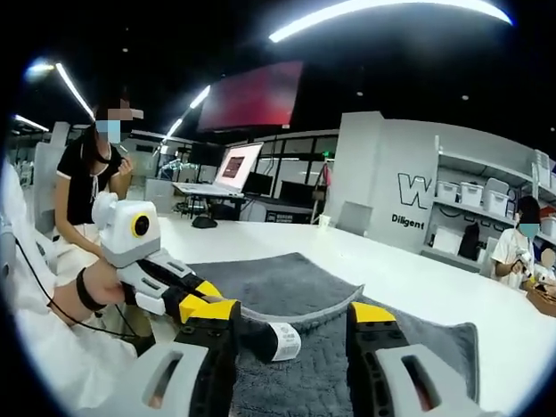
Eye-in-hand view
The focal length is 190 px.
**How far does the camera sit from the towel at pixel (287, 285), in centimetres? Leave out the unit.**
32.6

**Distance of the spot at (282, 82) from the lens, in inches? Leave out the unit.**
26.9

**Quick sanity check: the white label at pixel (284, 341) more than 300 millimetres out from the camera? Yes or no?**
no

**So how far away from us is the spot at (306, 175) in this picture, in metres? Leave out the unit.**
4.190

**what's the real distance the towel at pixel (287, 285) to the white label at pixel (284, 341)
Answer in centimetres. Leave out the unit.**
17.9

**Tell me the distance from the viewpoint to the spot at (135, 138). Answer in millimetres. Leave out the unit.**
4327

